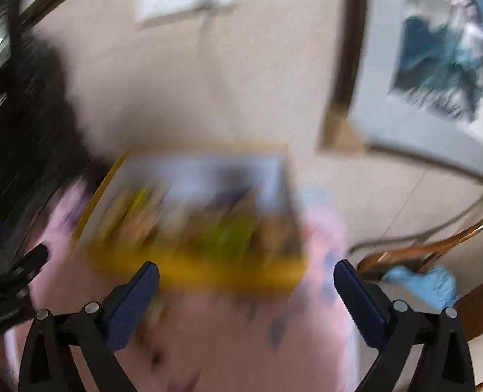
1. Estimate the distance between the camera and the yellow-rimmed box seen at 198,272.
Approximately 22.2 centimetres.
2. How much deeper does the point at 417,120 sit in the image than the pink cloth seen at 243,362?
Approximately 5.6 centimetres.
3. Say whether the point at 111,115 is located less than 57 centimetres from the camera that shot this.
Yes.
4. depth of the point at 208,325
Approximately 26.4 centimetres.
